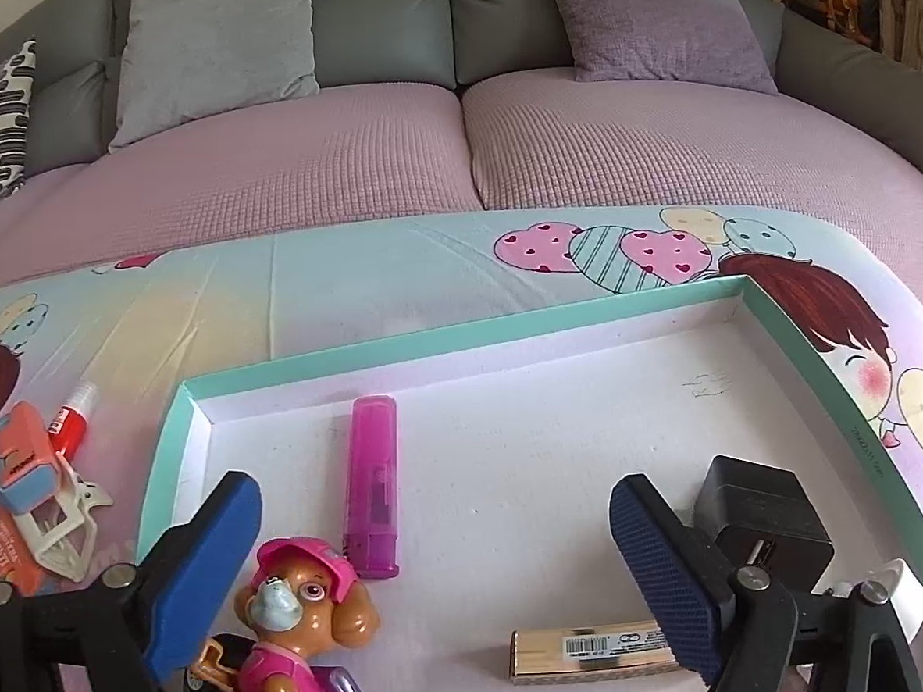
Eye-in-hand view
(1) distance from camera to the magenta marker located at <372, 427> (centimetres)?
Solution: Approx. 19.7 centimetres
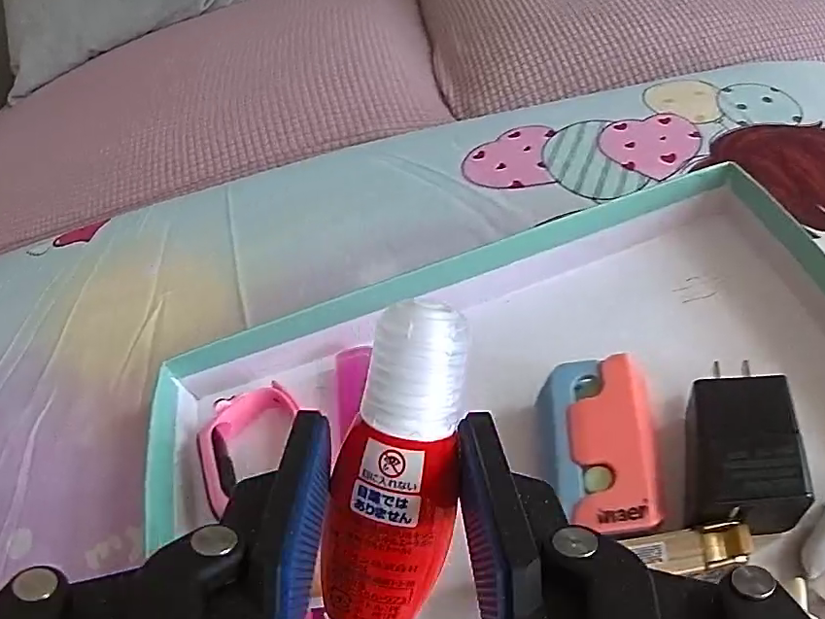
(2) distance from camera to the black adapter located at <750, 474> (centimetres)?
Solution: Approx. 15.5 centimetres
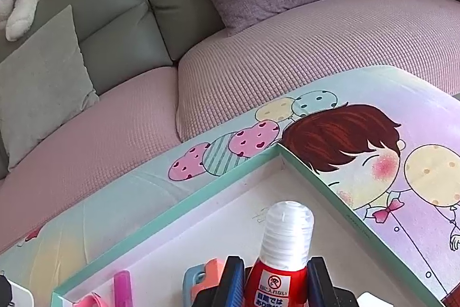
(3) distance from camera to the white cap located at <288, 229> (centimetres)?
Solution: Approx. 11.1 centimetres
